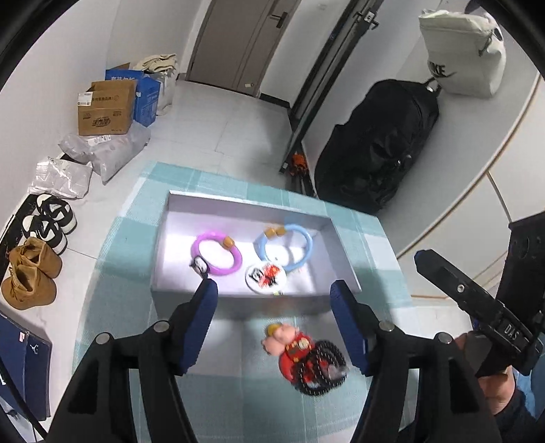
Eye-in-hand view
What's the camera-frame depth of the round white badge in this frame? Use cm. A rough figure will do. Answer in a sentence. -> The round white badge lies at roughly 22 centimetres from the camera.
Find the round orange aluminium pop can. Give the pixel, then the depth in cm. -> I don't see any round orange aluminium pop can in this image.
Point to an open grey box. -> (238, 302)
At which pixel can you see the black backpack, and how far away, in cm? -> (374, 147), 45 centimetres
